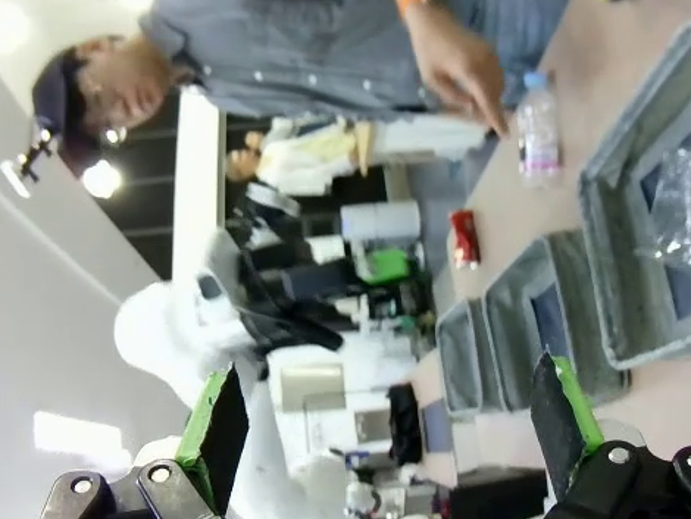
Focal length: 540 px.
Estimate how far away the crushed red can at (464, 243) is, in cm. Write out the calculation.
Physical span ≈ 13.2 cm
Edges: (462, 209), (467, 267)
Span in pixels = √((467 - 462)² + (267 - 209)²) = 58 px
Depth = focal length × physical span / span in pixels = 540 × 13.2 / 58 = 122.9 cm
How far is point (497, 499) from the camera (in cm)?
194.0
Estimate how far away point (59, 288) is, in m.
2.722
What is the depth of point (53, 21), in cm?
440.1
